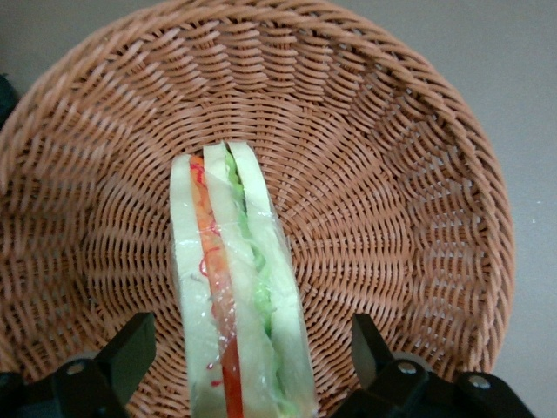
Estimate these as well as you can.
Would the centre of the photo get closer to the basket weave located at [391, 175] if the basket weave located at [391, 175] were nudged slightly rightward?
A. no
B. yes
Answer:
A
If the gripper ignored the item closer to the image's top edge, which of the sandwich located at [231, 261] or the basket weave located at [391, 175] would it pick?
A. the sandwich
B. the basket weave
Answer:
A
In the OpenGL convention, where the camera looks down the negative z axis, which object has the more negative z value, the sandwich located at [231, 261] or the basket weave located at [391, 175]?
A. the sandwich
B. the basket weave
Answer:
B
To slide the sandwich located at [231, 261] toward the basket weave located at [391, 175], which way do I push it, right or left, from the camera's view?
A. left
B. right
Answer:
B
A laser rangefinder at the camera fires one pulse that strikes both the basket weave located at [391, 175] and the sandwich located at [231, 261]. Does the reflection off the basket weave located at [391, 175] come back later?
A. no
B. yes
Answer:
B
